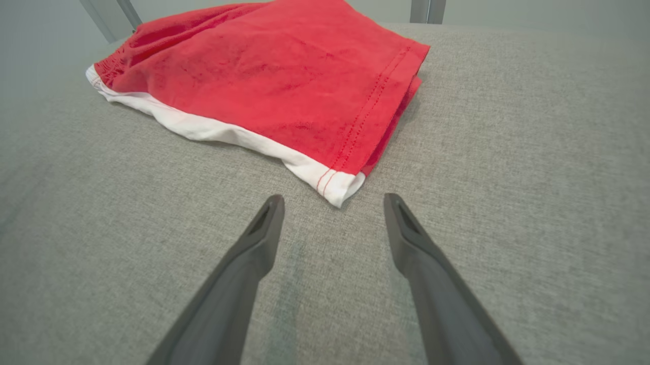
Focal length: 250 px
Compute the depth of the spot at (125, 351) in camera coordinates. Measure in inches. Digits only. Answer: 4.3
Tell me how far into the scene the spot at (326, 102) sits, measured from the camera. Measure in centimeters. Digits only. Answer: 14.6
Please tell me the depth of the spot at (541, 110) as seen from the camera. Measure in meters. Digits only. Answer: 0.153
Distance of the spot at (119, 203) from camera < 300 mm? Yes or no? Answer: yes
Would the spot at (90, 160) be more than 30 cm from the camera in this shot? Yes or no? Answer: no
